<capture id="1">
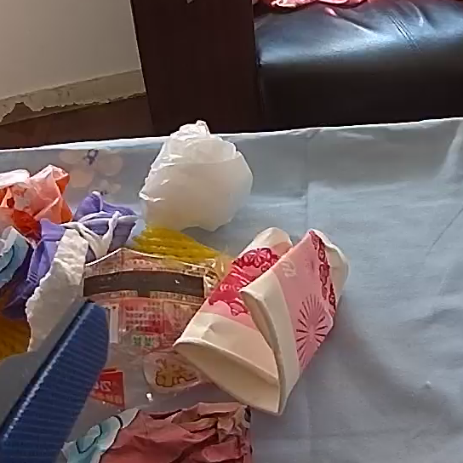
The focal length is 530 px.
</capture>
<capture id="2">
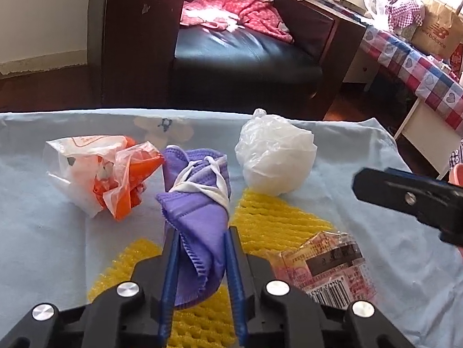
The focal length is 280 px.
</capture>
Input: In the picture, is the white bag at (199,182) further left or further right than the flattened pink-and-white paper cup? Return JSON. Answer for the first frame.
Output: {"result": "left"}
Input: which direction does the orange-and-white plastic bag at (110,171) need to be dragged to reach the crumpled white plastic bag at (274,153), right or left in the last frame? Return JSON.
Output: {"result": "right"}
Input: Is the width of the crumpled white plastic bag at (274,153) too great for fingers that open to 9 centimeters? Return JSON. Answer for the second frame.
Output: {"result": false}
